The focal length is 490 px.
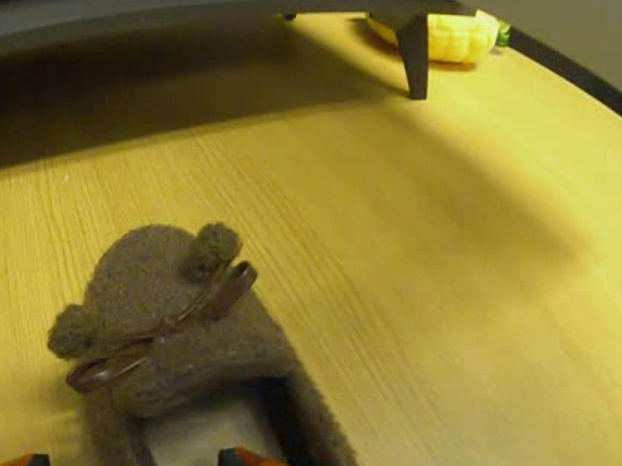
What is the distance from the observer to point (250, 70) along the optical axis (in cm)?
44.2

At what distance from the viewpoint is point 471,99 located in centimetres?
47.2

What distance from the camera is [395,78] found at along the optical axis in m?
0.473

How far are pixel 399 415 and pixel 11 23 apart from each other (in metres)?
0.326

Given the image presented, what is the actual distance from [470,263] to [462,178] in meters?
0.094

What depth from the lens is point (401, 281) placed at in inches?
10.96

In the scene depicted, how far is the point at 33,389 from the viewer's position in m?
0.190

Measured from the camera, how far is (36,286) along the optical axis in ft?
0.765

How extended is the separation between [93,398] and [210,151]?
0.707 ft

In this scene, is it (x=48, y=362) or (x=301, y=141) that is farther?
(x=301, y=141)

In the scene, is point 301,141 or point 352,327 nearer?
point 352,327

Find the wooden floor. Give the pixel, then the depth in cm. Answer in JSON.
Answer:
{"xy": [443, 248], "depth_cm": 30.5}

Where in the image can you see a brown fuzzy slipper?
(168, 321)

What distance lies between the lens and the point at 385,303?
265 millimetres

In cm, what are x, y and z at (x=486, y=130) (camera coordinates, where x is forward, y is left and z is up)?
(42.8, -17.5, 10.5)

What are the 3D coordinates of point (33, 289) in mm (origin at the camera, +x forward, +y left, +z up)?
(231, 152, -37)

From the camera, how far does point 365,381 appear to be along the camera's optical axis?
0.228 metres

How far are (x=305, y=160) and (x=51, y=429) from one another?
259 mm

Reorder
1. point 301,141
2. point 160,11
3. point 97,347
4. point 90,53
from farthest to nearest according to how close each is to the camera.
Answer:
point 90,53
point 301,141
point 160,11
point 97,347
